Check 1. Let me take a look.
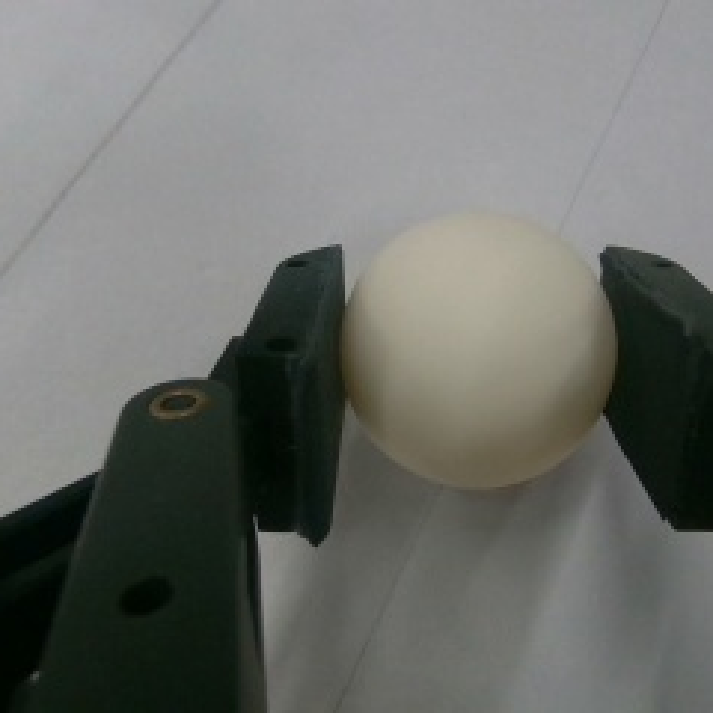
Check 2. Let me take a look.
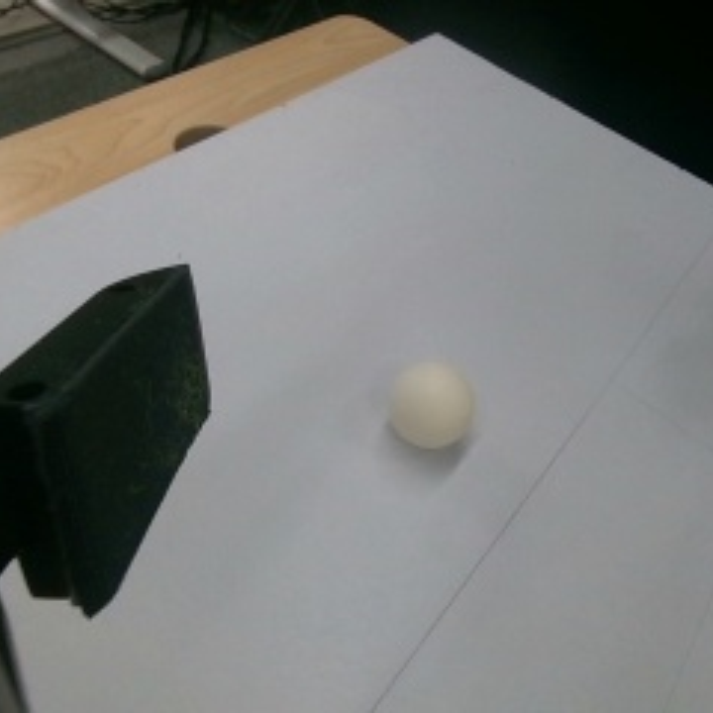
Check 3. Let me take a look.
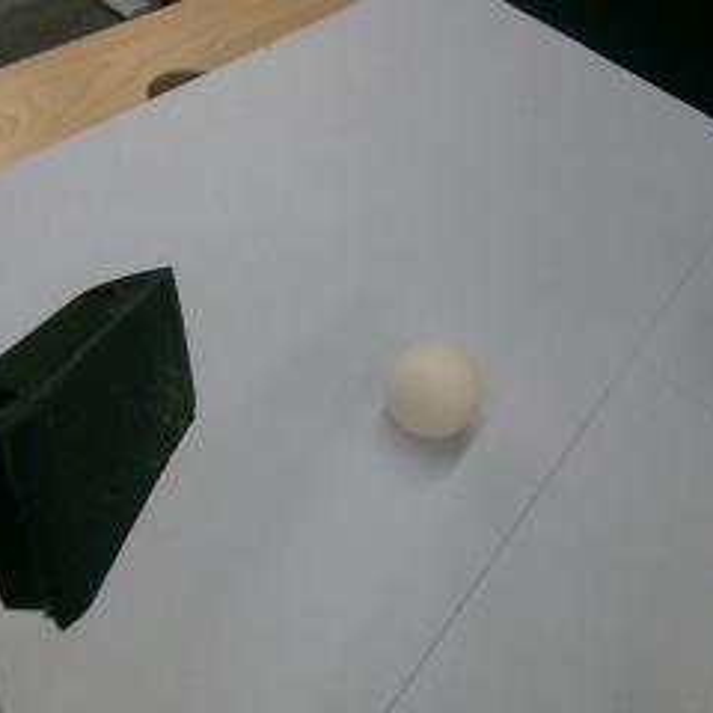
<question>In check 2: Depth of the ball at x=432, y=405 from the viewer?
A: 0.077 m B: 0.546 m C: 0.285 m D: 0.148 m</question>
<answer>C</answer>
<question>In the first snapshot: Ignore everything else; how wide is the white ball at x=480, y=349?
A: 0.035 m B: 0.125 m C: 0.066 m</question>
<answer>A</answer>
